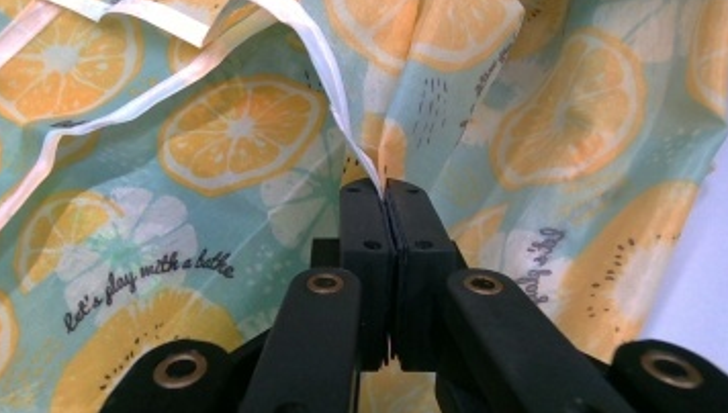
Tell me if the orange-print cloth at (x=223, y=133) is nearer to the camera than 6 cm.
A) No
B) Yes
A) No
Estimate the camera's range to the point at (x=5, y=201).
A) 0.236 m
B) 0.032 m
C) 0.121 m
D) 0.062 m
C) 0.121 m
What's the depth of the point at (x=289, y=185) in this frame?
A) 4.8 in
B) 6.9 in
A) 4.8 in
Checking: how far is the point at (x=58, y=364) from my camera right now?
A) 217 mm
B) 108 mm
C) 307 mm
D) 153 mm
B) 108 mm
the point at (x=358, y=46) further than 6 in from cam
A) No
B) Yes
A) No
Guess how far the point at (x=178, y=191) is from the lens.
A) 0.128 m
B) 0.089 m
A) 0.128 m
